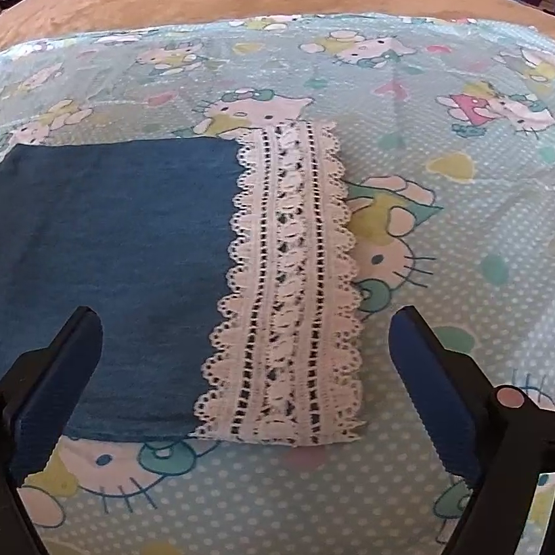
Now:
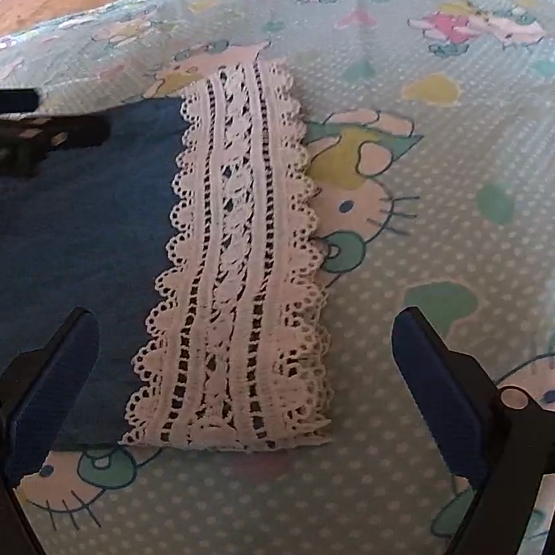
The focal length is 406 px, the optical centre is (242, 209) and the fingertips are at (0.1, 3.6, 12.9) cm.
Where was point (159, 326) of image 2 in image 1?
[224, 341]
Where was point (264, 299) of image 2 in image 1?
[320, 327]
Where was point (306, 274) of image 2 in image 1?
[350, 311]
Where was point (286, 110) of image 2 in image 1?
[333, 171]
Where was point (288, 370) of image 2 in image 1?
[342, 380]
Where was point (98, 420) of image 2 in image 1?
[167, 416]
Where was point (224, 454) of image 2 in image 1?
[274, 447]
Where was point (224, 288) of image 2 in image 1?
[283, 315]
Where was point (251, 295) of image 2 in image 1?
[309, 323]
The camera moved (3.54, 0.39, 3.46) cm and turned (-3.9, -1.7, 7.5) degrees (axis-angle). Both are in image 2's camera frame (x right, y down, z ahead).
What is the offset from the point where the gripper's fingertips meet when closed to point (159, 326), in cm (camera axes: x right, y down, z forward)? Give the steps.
In image 1: (224, 341)
Lens distortion: small
Corrected for the turn = (224, 341) rotated by (3.9, 1.7, -7.5) degrees = (252, 312)
Shift in x = 252 − 159 = 93 px
Pixels from centre = 252 − 242 = 10 px
Depth = (focal length × move right − pixels from centre × move ahead) / shift = (406 × 3.54 − 10 × 3.46) / 93 = (1437.24 − 34.6) / 93 = 1402.64 / 93 = 15.1 cm
Right of the camera ≈ -3.3 cm
Down from the camera ≈ 4.6 cm
Offset = (right, down, depth) − fingertips = (-3.3, 4.6, 15.1) − (0.1, 3.6, 12.9) = (-3.4, 1.0, 2.2) cm
Would closing now pinch that exact spot? no
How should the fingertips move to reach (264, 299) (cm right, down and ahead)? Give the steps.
In image 1: (320, 327)
Lens distortion: small
Corrected for the turn = (320, 327) rotated by (3.9, 1.7, -7.5) degrees = (344, 287)
Shift in x = 344 − 264 = 80 px
Pixels from centre = 344 − 242 = 102 px
Depth = (focal length × move right − pixels from centre × move ahead) / shift = (406 × 3.54 − 102 × 3.46) / 80 = (1437.24 − 352.92) / 80 = 1084.32 / 80 = 13.6 cm
Right of the camera = (x − centre x) × depth / focal length = (264 − 242) × 13.6 / 406 = 0.7 cm
Down from the camera = (y − centre y) × depth / focal length = (299 − 209) × 13.6 / 406 = 3.0 cm
Offset = (right, down, depth) − fingertips = (0.7, 3.0, 13.6) − (0.1, 3.6, 12.9) = (0.6, -0.6, 0.7) cm
Would closing now pinch that exact spot? maybe
